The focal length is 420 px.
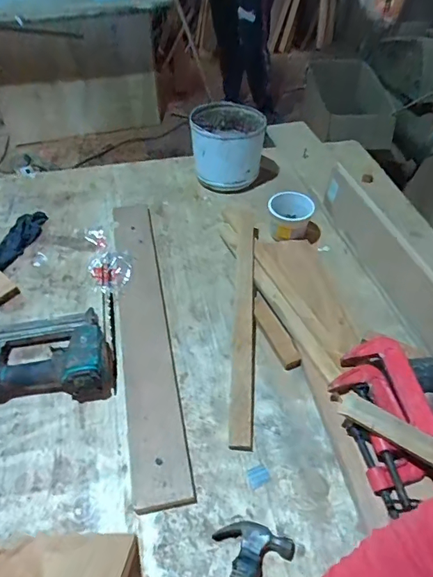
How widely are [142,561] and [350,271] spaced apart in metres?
0.613

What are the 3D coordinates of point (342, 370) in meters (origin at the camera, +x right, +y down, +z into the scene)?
(0.199, 0.129, 0.668)

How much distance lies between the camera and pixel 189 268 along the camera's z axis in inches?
34.95

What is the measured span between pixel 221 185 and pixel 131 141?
1922 millimetres

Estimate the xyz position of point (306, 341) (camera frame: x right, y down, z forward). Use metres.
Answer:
(0.153, 0.090, 0.717)

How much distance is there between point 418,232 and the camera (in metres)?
0.915

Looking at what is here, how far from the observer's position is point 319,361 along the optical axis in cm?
68.8

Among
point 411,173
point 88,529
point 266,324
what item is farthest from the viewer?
point 411,173

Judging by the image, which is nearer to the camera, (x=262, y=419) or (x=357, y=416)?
(x=357, y=416)

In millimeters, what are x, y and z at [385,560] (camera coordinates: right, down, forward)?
(117, 189, 294)

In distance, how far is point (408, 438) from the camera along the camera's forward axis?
21.87 inches

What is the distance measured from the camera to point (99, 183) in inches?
41.99

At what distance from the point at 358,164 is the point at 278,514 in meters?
0.877

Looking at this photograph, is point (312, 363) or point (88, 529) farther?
point (312, 363)

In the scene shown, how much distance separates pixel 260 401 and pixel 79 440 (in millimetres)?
282

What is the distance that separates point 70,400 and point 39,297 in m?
0.247

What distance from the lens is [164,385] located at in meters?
0.687

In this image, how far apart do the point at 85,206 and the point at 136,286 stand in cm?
31.0

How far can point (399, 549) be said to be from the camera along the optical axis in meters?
0.295

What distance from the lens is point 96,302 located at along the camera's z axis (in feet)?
2.663

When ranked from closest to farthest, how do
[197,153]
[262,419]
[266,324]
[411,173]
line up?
1. [262,419]
2. [266,324]
3. [197,153]
4. [411,173]

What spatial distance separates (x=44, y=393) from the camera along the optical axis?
684 mm

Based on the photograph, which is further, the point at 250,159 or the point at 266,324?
the point at 250,159
